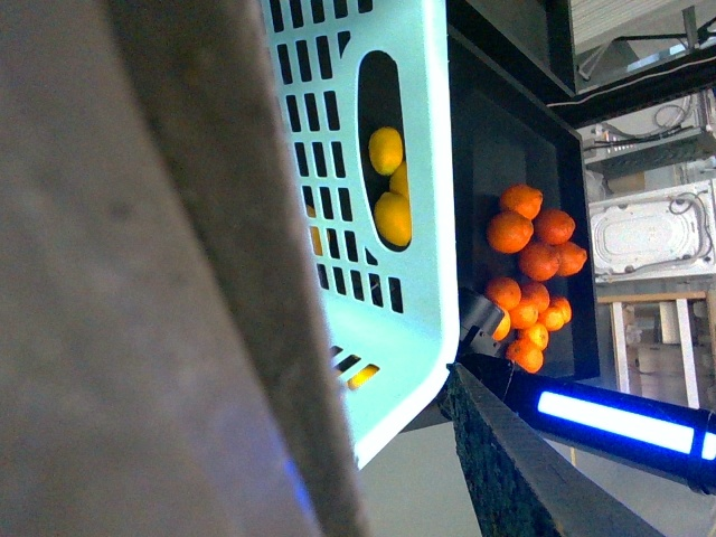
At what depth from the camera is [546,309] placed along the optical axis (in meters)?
1.01

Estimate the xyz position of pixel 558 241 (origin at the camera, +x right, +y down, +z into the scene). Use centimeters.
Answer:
(47.6, -7.9, 105.0)

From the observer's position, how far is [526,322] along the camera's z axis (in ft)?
3.10

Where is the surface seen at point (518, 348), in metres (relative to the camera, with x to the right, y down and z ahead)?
(0.337, 0.155, 0.931)

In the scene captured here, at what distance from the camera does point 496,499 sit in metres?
0.08

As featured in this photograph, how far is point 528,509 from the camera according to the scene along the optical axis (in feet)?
0.22

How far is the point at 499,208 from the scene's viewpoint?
1.01 metres

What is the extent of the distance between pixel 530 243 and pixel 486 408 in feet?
3.32

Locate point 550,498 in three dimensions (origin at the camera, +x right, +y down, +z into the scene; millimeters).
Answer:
(27, 32, 63)

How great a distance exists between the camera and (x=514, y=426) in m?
0.08

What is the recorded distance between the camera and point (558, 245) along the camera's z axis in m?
1.06

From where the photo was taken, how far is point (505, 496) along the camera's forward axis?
0.07 metres

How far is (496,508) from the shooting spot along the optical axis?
7.7 cm
